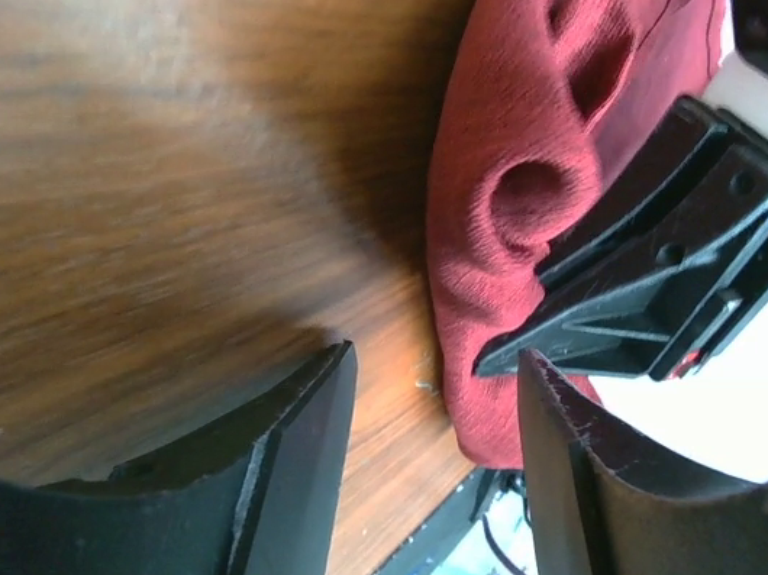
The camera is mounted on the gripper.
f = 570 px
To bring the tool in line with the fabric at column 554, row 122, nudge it right.
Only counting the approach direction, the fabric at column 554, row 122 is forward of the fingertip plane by 10 millimetres.
